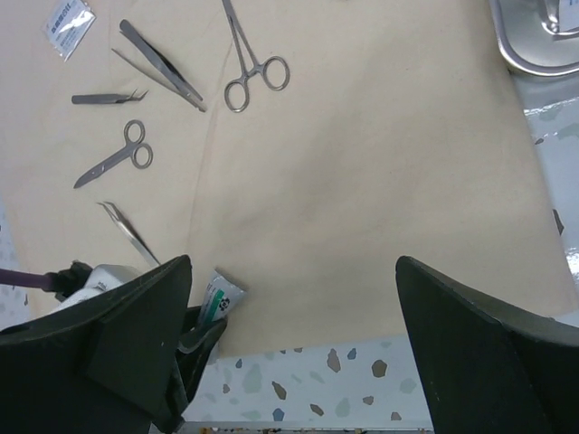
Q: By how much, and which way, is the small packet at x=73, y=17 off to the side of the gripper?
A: About 25.0 centimeters to the left, I think.
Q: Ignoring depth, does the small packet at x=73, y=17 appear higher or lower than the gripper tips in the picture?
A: The small packet at x=73, y=17 is higher in the picture.
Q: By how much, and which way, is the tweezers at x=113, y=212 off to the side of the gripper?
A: About 20.7 centimeters to the left, I think.
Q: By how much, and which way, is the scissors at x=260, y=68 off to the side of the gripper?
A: About 3.1 centimeters to the left, I think.
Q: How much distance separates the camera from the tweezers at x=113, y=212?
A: Maybe 40.1 centimeters.
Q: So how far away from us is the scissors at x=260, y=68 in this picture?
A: 30.7 centimeters or so.
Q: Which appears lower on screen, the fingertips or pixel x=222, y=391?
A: In the picture, pixel x=222, y=391 appears lower than the fingertips.
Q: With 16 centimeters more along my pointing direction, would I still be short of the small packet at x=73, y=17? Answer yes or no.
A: yes
